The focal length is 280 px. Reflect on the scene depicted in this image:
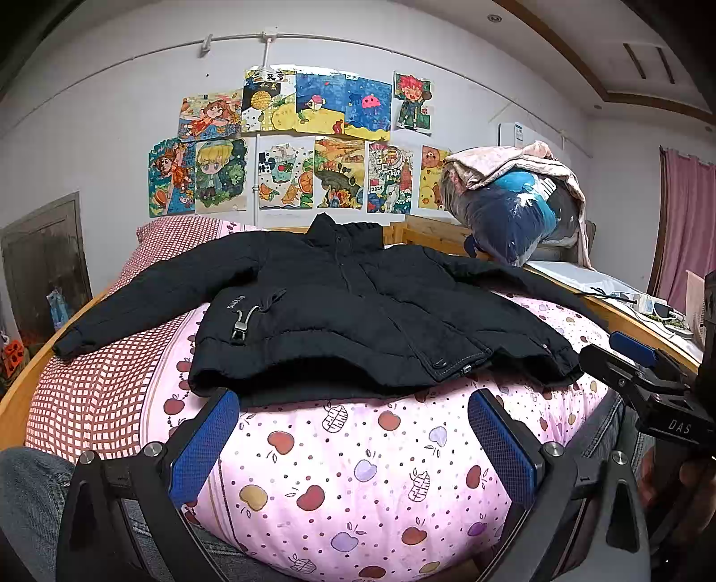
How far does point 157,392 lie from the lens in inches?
6.75

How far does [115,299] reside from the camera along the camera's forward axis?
29.4 cm

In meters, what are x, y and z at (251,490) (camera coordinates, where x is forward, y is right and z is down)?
(0.139, -0.064, 0.112)

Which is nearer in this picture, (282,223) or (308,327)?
(308,327)

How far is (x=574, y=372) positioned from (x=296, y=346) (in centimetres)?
32.5

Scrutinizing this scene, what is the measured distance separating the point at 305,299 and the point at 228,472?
168 mm

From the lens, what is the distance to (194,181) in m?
0.990

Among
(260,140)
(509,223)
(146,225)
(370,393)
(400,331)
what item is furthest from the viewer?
(260,140)

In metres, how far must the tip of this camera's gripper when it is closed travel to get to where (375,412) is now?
0.081

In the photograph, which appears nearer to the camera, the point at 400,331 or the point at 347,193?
the point at 400,331

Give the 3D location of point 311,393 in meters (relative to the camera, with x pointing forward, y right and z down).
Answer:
(0.196, -0.031, 0.060)

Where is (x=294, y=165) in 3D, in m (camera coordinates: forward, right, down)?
(1.118, -0.268, -0.659)

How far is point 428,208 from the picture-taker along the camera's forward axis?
1.414 m

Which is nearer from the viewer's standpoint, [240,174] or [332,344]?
[332,344]

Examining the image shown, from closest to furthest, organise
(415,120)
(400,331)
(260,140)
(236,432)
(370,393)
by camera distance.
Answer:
(236,432) < (370,393) < (400,331) < (260,140) < (415,120)

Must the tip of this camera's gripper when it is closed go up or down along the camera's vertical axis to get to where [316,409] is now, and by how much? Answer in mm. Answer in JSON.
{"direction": "down", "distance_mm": 38}

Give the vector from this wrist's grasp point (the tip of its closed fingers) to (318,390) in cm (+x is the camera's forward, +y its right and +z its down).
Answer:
(6.7, -2.5, 2.3)

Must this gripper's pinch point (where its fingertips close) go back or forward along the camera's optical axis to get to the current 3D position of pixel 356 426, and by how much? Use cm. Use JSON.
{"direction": "forward", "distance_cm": 5.9}

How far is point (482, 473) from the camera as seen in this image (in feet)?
0.557

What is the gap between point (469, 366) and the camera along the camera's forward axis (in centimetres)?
20.8

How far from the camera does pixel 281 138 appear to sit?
1043 mm

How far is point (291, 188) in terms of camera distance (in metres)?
1.157

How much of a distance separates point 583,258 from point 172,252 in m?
1.262

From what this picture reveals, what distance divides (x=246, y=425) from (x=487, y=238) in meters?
0.794

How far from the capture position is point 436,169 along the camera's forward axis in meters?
1.331

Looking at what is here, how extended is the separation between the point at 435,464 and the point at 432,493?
0.071 feet

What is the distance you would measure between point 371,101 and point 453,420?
142.2 cm
